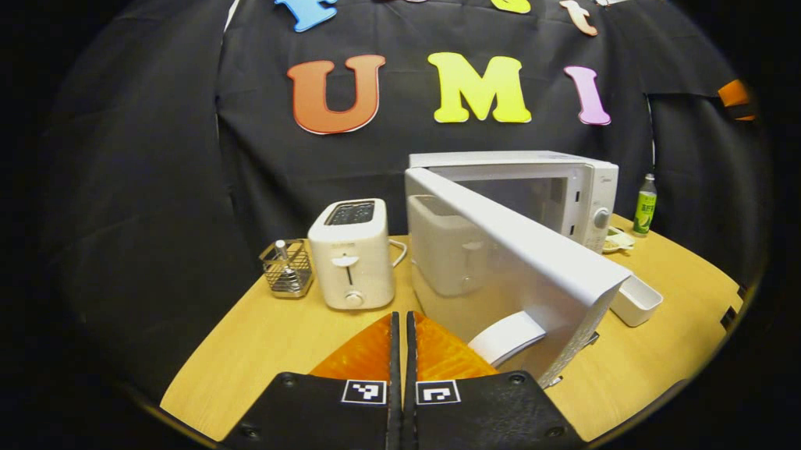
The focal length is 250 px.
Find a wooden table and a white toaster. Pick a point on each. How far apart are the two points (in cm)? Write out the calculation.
Wooden table: at (264, 345), depth ≈ 27.1 cm
White toaster: at (350, 253), depth ≈ 33.9 cm
Difference across the image ≈ 20.8 cm
Depth difference = 33.9 − 27.1 = 6.8 cm
Total distance = √(difference across the image² + depth difference²) = √(20.8² + 6.8²) = 21.9 cm
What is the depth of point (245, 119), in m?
0.616
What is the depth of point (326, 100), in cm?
66.4
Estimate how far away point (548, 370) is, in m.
0.090
